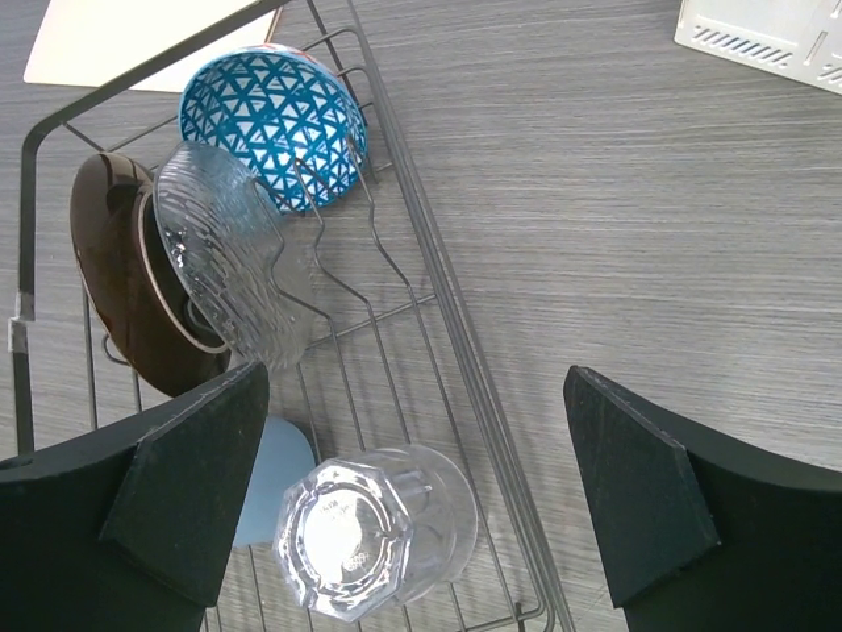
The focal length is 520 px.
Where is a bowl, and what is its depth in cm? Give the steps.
Position in the image: (267, 104)
Opposite edges: (204, 66), (357, 178)
Size in pixels = sqrt((357 - 204)^2 + (178 - 66)^2) = 190 px
Physical size ≈ 11.3 cm
Distance from the camera = focal length * physical size / size in pixels = 520 * 11.3 / 190 = 30.9 cm
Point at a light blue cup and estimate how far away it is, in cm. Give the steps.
Position in the image: (284, 460)
Opposite edges: (263, 542), (295, 427)
Size in pixels = sqrt((295 - 263)^2 + (542 - 427)^2) = 119 px
Physical size ≈ 7.2 cm
Distance from the camera = focal length * physical size / size in pixels = 520 * 7.2 / 119 = 31.5 cm
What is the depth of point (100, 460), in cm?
7.7
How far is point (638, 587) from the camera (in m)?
0.097
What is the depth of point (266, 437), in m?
0.313
